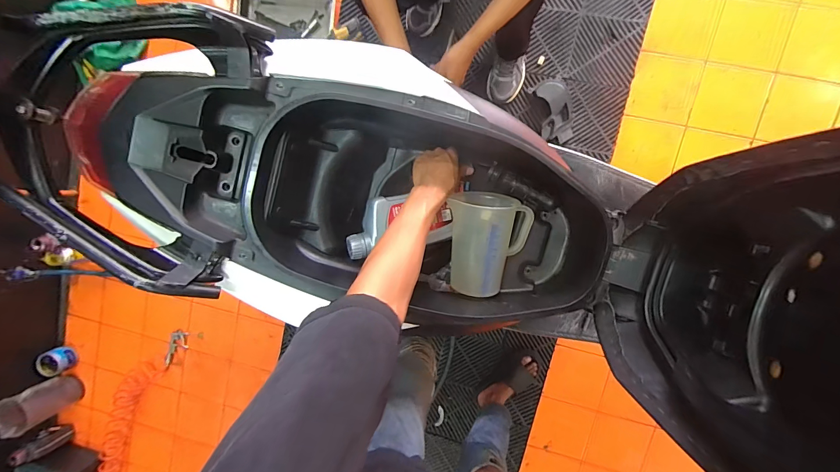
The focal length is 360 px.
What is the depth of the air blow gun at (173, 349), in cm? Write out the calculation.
Edge pixels: (180, 329), (168, 368)
True size ≈ 16.1 cm
Size in pixels = √((180 - 168)² + (368 - 329)²) = 41 px
Distance = focal length · true size / size in pixels = 360 · 16.1 / 41 = 141.4 cm
